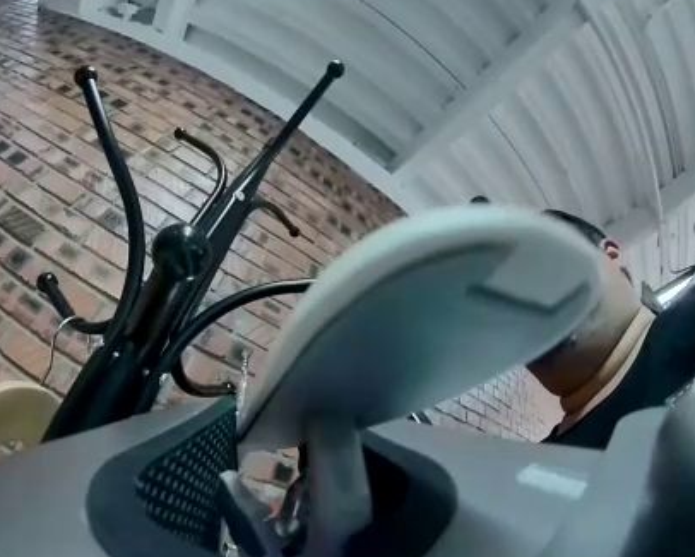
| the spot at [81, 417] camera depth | 3.6 inches |
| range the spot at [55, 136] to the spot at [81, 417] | 28.1 inches |
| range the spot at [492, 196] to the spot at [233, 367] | 73.7 inches |
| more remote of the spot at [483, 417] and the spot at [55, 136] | the spot at [483, 417] |
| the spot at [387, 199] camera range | 49.0 inches |
